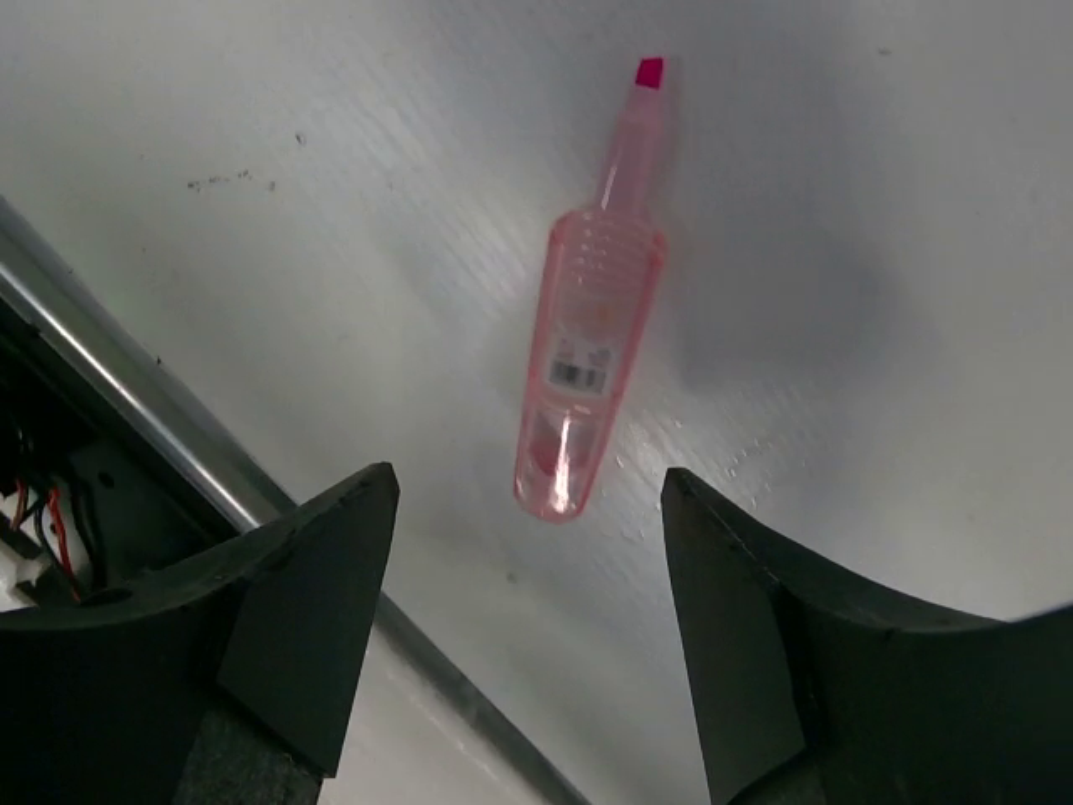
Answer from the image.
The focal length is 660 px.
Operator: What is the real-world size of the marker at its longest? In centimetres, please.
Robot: 11.5 cm
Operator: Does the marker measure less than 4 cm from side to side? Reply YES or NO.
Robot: YES
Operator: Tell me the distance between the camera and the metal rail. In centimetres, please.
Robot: 21.4 cm
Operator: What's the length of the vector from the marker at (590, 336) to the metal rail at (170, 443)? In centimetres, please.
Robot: 15.0 cm
